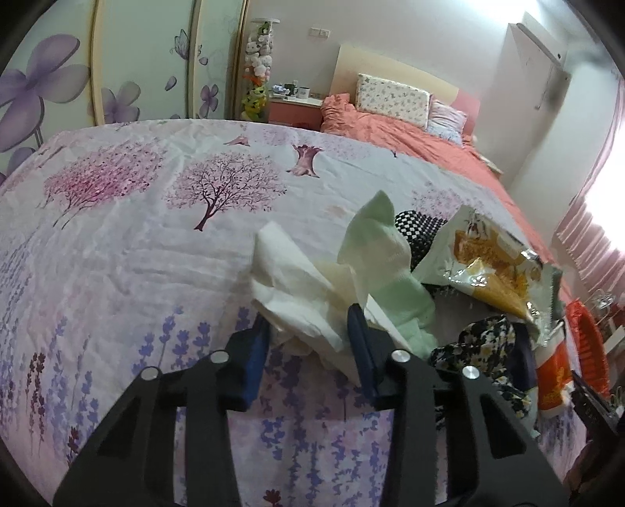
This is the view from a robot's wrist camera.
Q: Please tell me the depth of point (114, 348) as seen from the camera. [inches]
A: 4.1 inches.
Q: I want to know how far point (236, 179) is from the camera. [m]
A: 0.240 meters.
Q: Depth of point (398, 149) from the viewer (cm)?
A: 118.3 centimeters.
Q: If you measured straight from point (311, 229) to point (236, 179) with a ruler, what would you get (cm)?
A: 10.4 centimeters.
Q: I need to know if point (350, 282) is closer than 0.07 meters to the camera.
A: No.
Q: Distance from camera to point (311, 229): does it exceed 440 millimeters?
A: No.
